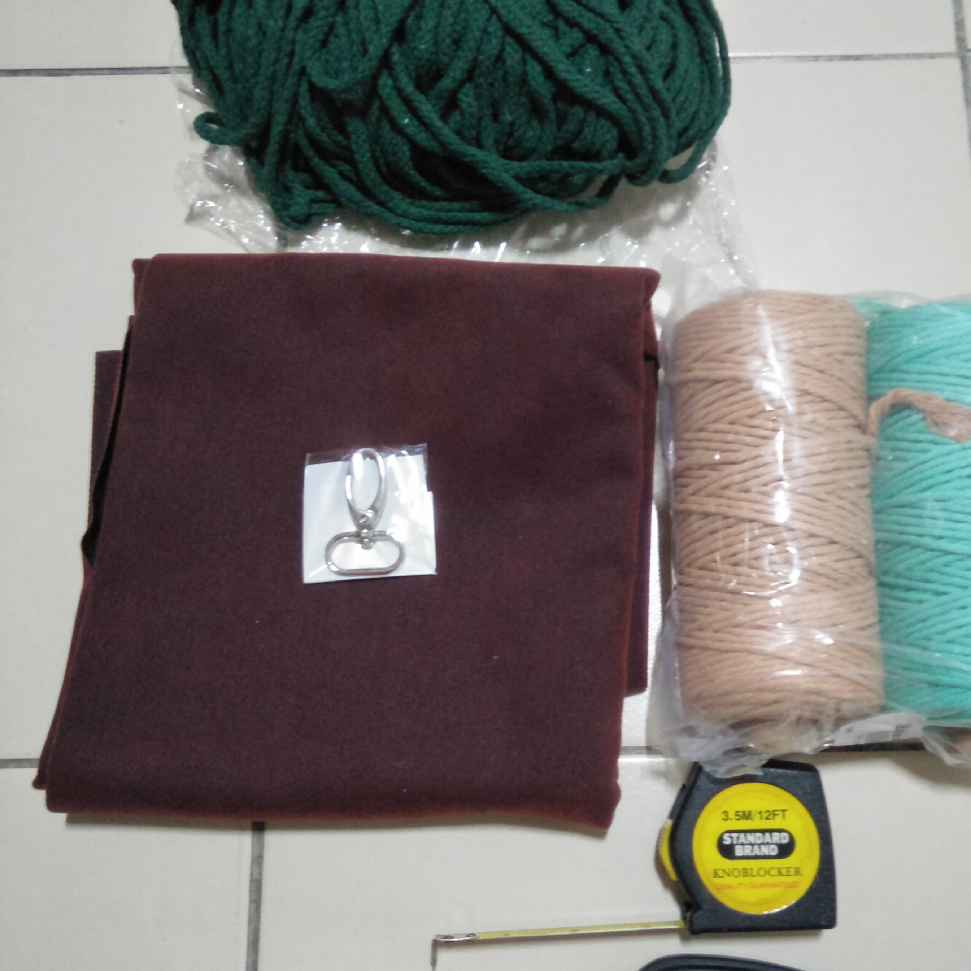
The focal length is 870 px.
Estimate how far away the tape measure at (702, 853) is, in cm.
31.5
